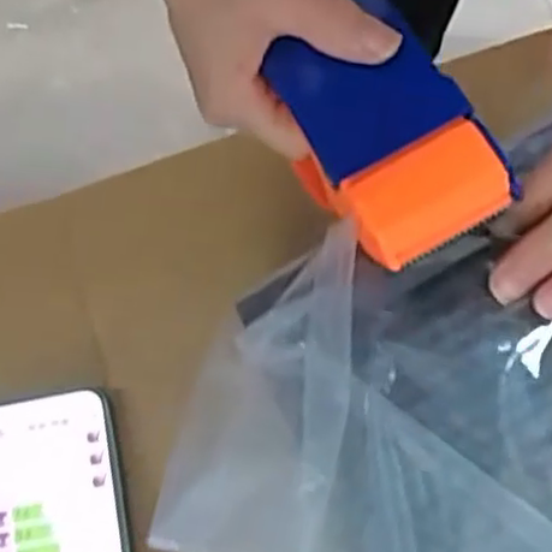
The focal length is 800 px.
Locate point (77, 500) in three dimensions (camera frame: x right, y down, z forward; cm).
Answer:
(-11.0, 12.4, 43.2)

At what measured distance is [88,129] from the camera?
37.31 inches

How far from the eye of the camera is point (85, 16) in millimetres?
994

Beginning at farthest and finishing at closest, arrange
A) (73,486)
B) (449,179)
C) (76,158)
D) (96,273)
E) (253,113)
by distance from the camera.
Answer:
(76,158)
(96,273)
(73,486)
(253,113)
(449,179)

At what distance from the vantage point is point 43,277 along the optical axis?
483mm

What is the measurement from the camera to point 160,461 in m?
0.46

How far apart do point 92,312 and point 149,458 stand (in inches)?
3.77

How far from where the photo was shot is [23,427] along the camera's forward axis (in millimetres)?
448

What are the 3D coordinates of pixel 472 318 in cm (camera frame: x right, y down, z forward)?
(7.9, 1.7, 32.1)

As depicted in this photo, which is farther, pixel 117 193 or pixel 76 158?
pixel 76 158

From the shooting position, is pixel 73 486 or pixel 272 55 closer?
pixel 272 55

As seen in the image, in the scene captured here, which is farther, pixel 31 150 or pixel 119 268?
pixel 31 150

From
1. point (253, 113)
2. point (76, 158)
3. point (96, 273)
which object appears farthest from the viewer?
point (76, 158)

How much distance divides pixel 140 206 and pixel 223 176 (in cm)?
5.9

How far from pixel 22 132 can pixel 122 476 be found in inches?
24.26

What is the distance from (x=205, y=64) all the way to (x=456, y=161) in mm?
116

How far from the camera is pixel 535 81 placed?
1.693ft

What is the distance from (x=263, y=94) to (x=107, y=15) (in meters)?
0.71

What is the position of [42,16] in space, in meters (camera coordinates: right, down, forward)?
(-0.288, -0.319, 1.005)

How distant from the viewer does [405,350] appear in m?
0.33

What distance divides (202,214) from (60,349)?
0.13 metres

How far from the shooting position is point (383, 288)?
335mm

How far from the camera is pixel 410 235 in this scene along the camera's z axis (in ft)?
1.02
